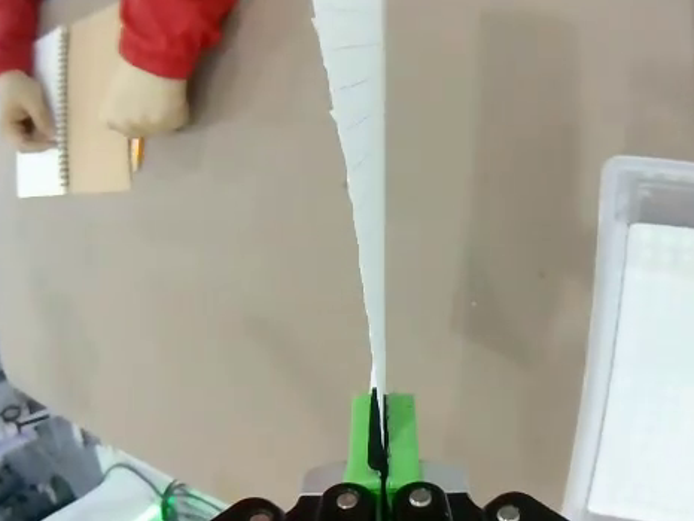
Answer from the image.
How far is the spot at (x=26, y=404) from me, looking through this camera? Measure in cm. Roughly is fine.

about 265 centimeters

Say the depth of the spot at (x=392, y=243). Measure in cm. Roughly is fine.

about 38 centimeters

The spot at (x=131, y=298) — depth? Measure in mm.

about 564 millimeters

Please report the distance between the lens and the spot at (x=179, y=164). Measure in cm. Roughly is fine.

about 49 centimeters

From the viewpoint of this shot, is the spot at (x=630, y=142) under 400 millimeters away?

yes

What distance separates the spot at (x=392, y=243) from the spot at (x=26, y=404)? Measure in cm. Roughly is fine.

about 305 centimeters

